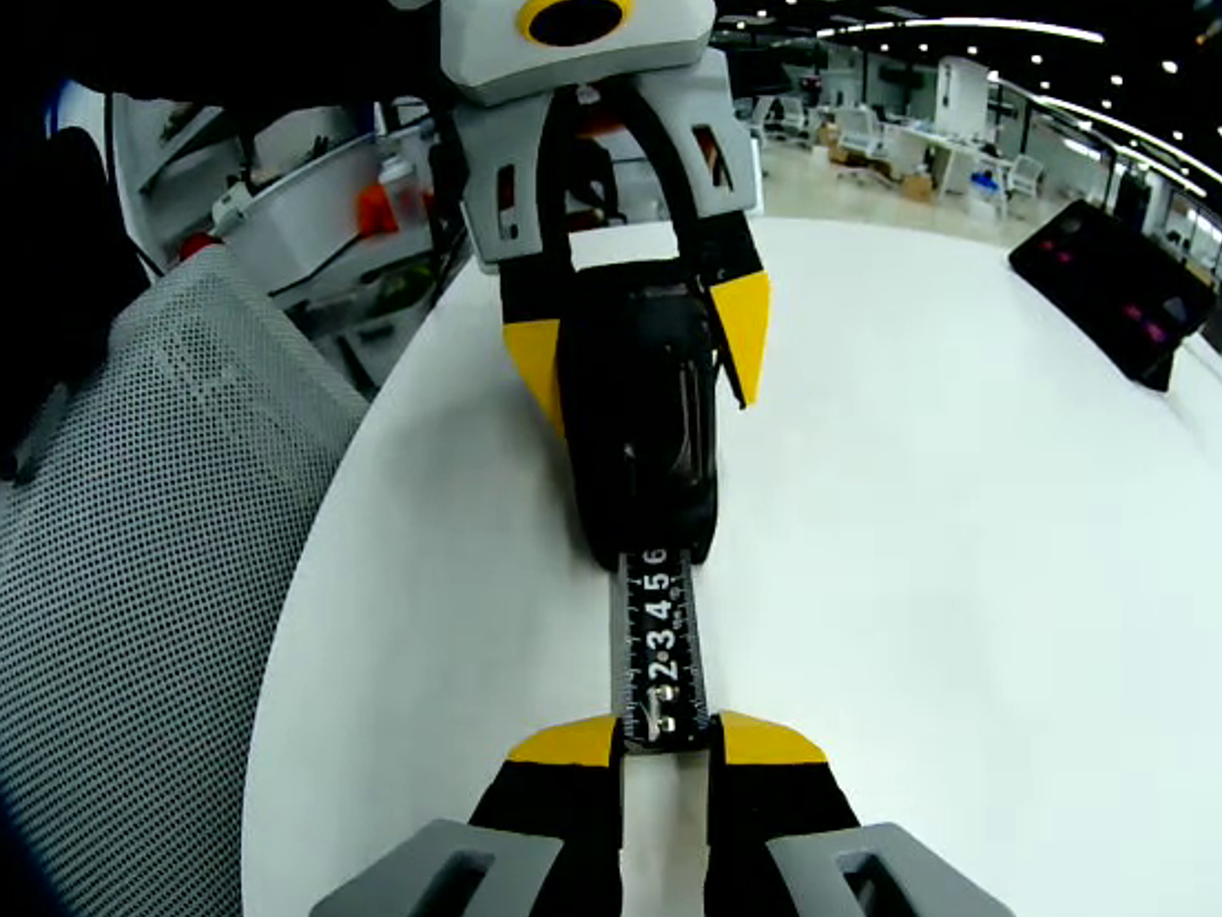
In this image, is the tape measure narrower than 5 centimetres?
(a) No
(b) Yes
=> b
